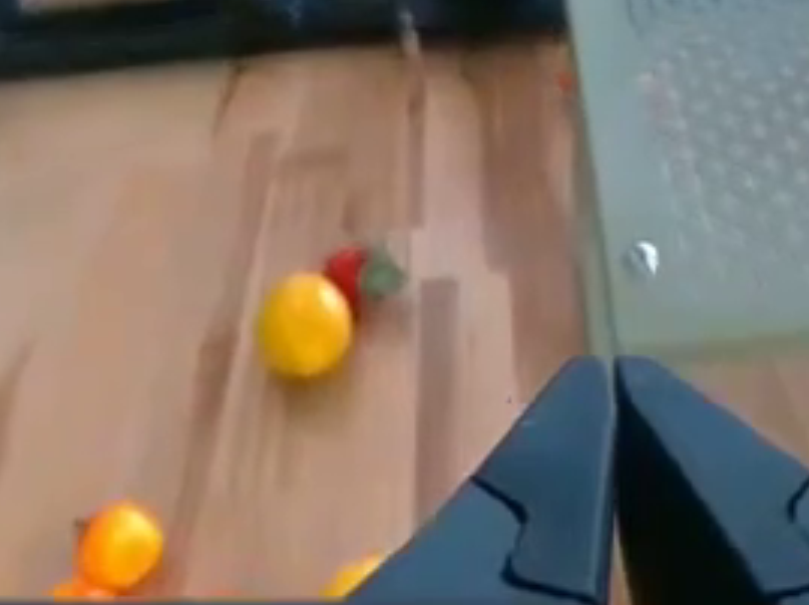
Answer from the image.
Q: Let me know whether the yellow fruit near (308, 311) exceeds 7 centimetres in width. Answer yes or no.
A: No
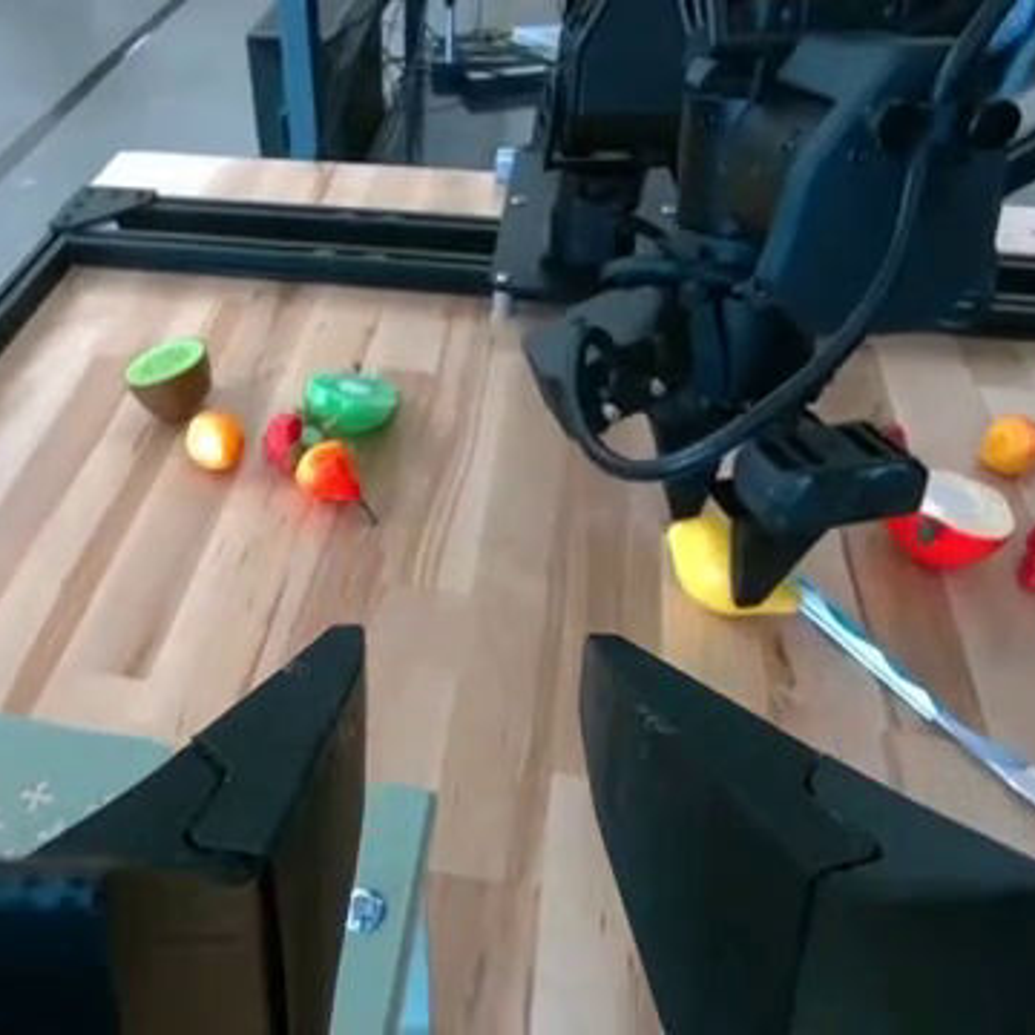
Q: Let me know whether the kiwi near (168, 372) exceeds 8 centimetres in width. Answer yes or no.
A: No
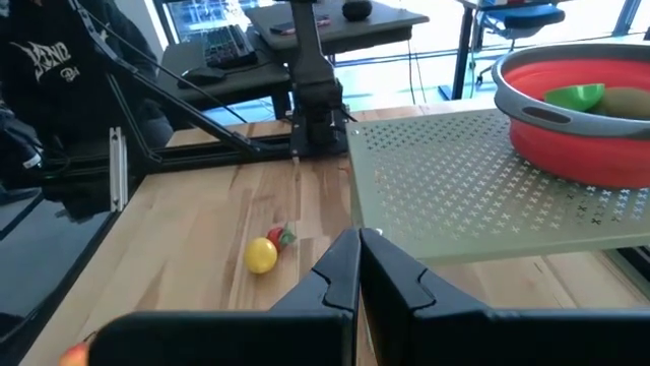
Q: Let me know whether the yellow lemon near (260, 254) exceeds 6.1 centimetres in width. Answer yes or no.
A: No
